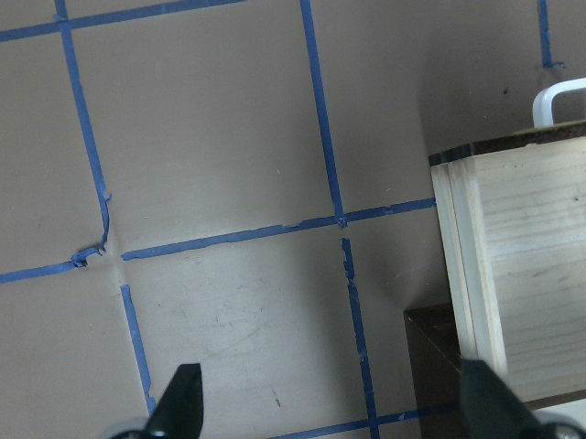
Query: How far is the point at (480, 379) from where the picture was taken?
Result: roughly 13.0 cm
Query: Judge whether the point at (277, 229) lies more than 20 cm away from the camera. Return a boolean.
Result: true
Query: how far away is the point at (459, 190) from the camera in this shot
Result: roughly 30.7 cm
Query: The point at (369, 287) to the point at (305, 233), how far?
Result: roughly 9.3 cm
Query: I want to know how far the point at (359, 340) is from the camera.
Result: roughly 47.3 cm
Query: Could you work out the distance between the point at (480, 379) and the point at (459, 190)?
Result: roughly 20.0 cm
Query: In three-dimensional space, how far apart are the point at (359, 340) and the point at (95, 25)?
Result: roughly 42.9 cm
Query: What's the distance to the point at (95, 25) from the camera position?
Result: roughly 42.3 cm
